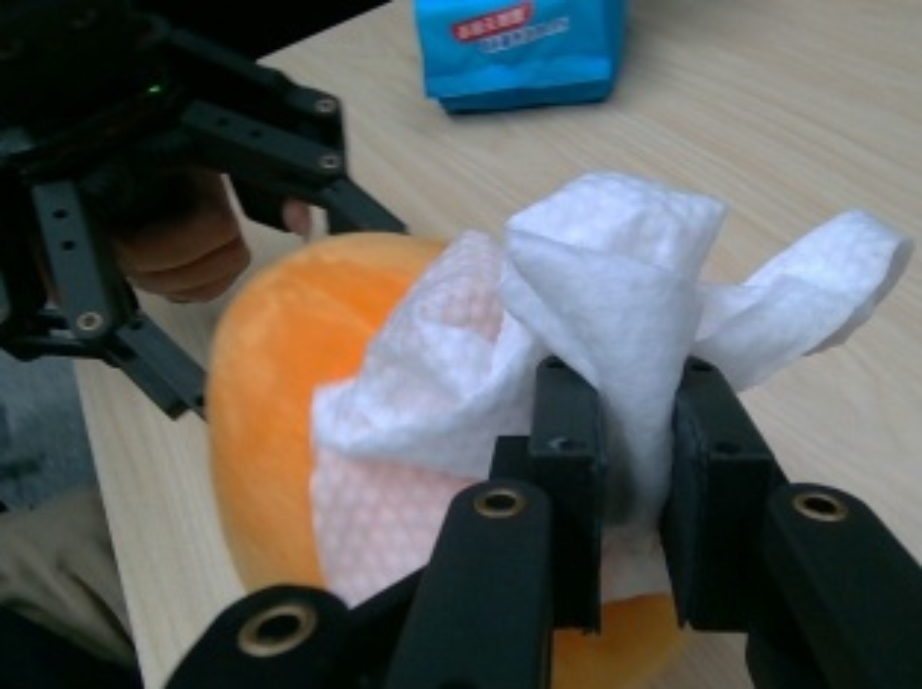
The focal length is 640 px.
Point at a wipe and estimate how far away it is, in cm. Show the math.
Location: (514, 54)
Endpoints: (422, 55), (620, 55)
Size in the image = 620 - 422 = 198 px
True size ≈ 11.2 cm
Depth = focal length · true size / size in the image = 640 · 11.2 / 198 = 36.2 cm
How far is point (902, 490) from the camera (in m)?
0.202
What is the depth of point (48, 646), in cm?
28.9
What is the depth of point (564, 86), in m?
0.366
